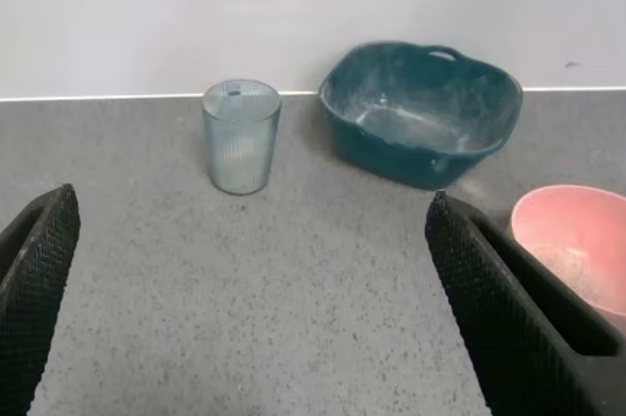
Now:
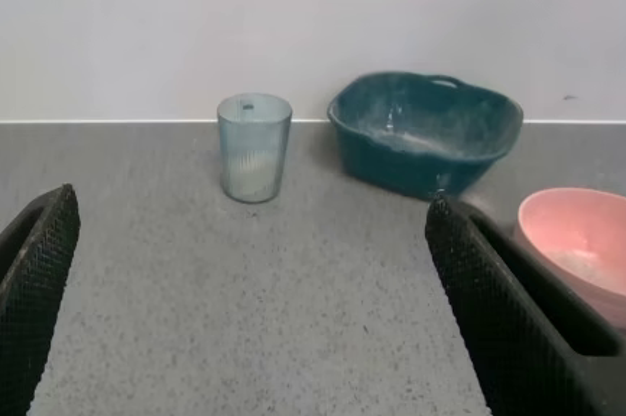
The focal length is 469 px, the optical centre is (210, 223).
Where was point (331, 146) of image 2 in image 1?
[321, 124]
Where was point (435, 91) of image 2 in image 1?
[432, 63]
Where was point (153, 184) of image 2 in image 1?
[138, 173]
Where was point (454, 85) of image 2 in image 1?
[452, 58]
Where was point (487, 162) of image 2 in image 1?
[484, 153]
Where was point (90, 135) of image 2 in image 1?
[69, 115]
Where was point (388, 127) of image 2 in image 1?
[381, 102]
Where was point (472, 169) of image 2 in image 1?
[468, 161]
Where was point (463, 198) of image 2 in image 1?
[457, 185]
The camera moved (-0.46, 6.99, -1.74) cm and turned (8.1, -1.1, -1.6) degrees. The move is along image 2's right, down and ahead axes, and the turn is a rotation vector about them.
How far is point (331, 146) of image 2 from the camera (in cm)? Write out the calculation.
In image 1: (321, 124)
Lens distortion: small
With the camera's turn undone = (321, 124) rotated by (-8.1, 1.1, 1.6) degrees = (330, 195)
Shift in y = 195 - 146 = 49 px
Pixels from centre = 195 - 223 = -28 px
Depth = (focal length * move down - pixels from centre * move ahead) / shift = (469 * 6.99 - (-28) * (-1.74)) / 49 = (3278.31 - 48.72) / 49 = 3229.59 / 49 = 65.9 cm
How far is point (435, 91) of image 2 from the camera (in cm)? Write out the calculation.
In image 1: (432, 63)
Lens distortion: small
With the camera's turn undone = (432, 63) rotated by (-8.1, 1.1, 1.6) degrees = (438, 139)
Shift in y = 139 - 91 = 48 px
Pixels from centre = 139 - 223 = -84 px
Depth = (focal length * move down - pixels from centre * move ahead) / shift = (469 * 6.99 - (-84) * (-1.74)) / 48 = (3278.31 - 146.16) / 48 = 3132.15 / 48 = 65.3 cm
